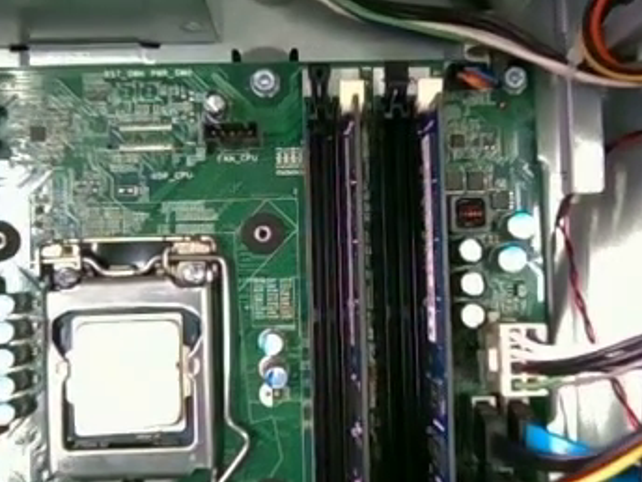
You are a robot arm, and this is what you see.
Please give distance of the surface at <269, 34> from the surface at <239, 36>. Report lengths in mm. Number only.
=> 9
How far into the scene is the surface at <502, 154>, counting from the camera? Report lengths in mm. Number only.
=> 218
Looking at this photo, what's the depth of the surface at <215, 296>? Report lengths in mm. Number only.
=> 211
Tell me the distance from the camera to the surface at <208, 365>. Report lengths in mm. Number only.
=> 206
Give me the depth of the surface at <159, 417>. Report lengths in mm. Number only.
=> 205
